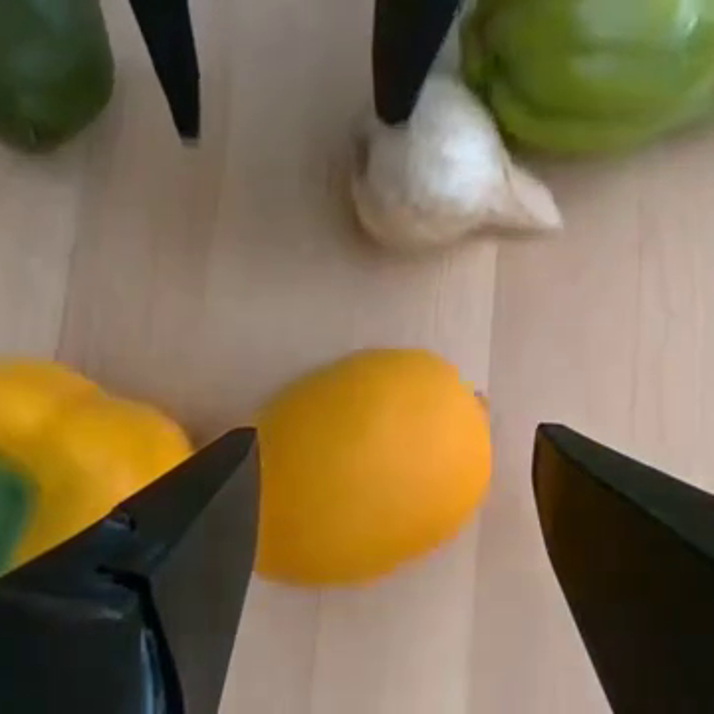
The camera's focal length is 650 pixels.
how much to nudge the hand left or right for the avocado
Tell me briefly.
Answer:
Approximately 0.100 metres to the left.
From the tips of the fingers, how far forward along the approach axis is the lemon? Tell me briefly.
Answer:
The lemon is 0.038 metres ahead.
tool tip to the white garlic bulb, distance please
Tell me briefly.
Answer:
Around 0.098 metres to the white garlic bulb.
Tell me the horizontal and vertical moves to align the end effector with the green pepper. Tell me briefly.
Answer:
Just 0.068 metres to the right and 0.069 metres up.
How far must the end effector move forward until its tips are level with the avocado? Tell me briefly.
Answer:
I'd say 0.102 metres.
How much should the hand move up or down, in its own frame, to line up with the avocado? Tell me briefly.
Answer:
Target offset 0.068 metres up.
